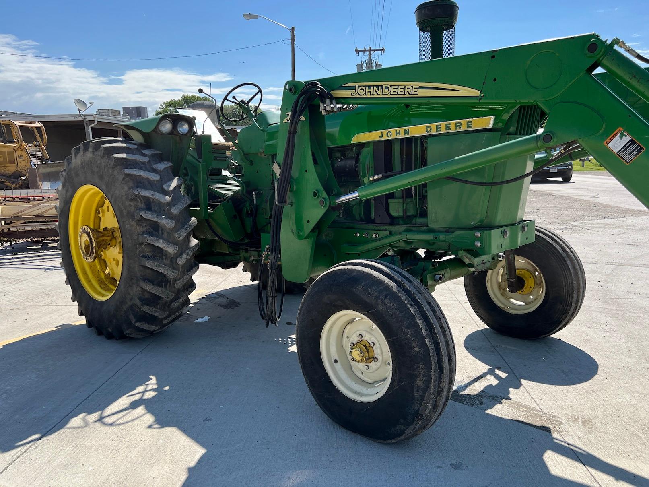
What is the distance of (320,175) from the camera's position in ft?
11.4

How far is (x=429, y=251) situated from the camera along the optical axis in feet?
13.0

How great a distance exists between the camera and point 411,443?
106 inches

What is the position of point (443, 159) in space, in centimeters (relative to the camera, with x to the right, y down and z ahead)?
(77, -55, 316)

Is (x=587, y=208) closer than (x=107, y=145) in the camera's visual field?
No

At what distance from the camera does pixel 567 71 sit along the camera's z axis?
2537 mm

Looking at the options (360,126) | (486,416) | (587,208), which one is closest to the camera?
(486,416)

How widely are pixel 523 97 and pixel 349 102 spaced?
3.65 ft

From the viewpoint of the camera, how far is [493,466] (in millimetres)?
2475

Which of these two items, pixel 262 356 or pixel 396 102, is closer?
pixel 396 102

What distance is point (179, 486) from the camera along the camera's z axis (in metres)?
2.35

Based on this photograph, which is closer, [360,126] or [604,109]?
[604,109]

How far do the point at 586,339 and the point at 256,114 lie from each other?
3686 millimetres

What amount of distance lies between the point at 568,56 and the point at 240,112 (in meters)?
3.45

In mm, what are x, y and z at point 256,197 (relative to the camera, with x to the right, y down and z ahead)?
(-664, -447, 4730)

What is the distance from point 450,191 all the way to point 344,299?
3.62 ft

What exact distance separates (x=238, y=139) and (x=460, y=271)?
2.58 metres

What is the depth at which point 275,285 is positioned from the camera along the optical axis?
3.56 meters

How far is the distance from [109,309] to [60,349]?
1.63 feet

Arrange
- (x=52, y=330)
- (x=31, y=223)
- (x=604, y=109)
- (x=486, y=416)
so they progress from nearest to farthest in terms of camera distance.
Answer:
(x=604, y=109), (x=486, y=416), (x=52, y=330), (x=31, y=223)

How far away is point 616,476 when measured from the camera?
2.41m

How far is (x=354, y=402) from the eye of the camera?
2750 millimetres

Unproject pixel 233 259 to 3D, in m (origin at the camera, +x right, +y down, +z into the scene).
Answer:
(-0.90, 0.16, 4.82)
